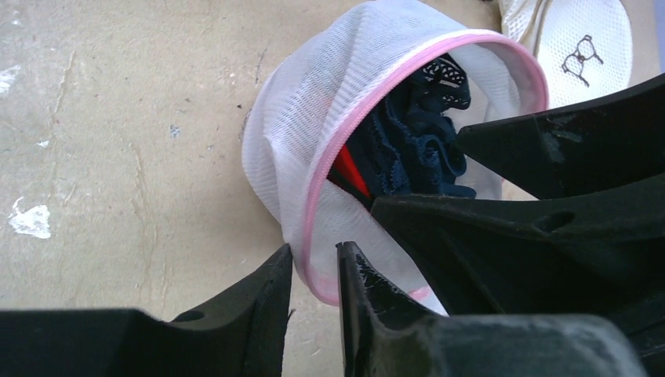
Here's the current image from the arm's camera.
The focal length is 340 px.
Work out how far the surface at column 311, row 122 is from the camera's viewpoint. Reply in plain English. It's 140 mm away.
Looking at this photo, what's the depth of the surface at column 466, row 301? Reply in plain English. 130 mm, roughly.
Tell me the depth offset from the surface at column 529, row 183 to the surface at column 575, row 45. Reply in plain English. It's 177 mm deeper.
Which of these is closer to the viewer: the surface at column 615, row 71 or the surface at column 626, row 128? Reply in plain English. Should be the surface at column 626, row 128.
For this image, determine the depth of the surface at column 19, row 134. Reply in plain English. It's about 173 mm away.
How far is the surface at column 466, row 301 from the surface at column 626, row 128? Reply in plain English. Close to 99 mm.
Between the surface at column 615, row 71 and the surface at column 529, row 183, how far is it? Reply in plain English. They're about 310 mm apart.
